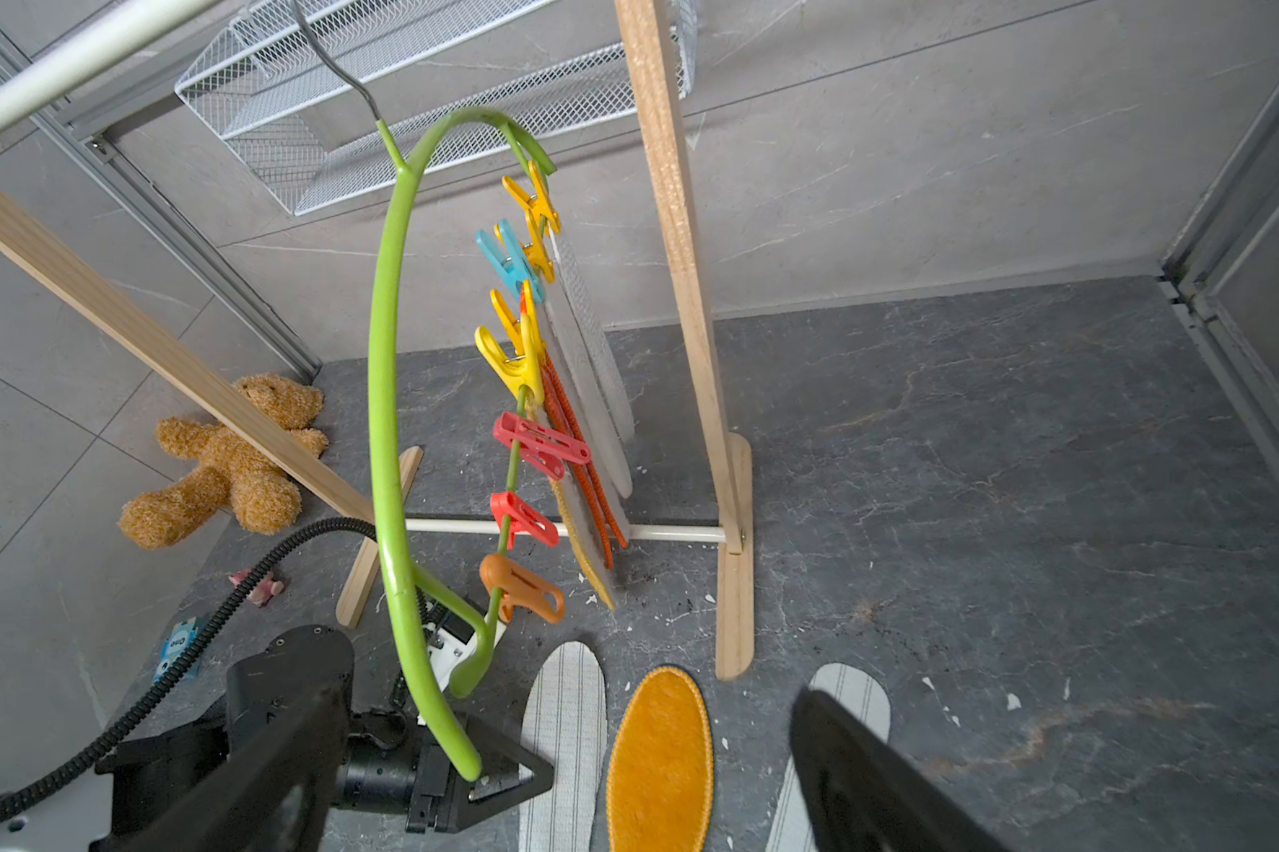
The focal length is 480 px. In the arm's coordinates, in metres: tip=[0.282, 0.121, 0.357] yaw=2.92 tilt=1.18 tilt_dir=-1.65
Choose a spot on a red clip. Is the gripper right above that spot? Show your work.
Red clip: at (548, 446)
Spot straight below the gripper: (728, 825)
Error right in the image ≈ -0.051 m
Error up in the image ≈ 0.147 m
Image right, in the arm's axes = (cos(yaw), sin(yaw)) = (cos(2.92), sin(2.92)) = (-0.976, 0.220)
Image up, in the arm's axes = (-sin(yaw), cos(yaw)) = (-0.220, -0.976)
Move = error right × image right + error up × image up = -0.051 × (-0.976, 0.220) + 0.147 × (-0.220, -0.976) = (0.017, -0.155) m
Goal = tip + move = (0.282, 0.121) + (0.017, -0.155) = (0.299, -0.034) m
Length of the move = √(0.017² + (-0.155)²) = 0.156 m
Lined up (within 0.02 m)? 0.156 ≥ 0.02, so no
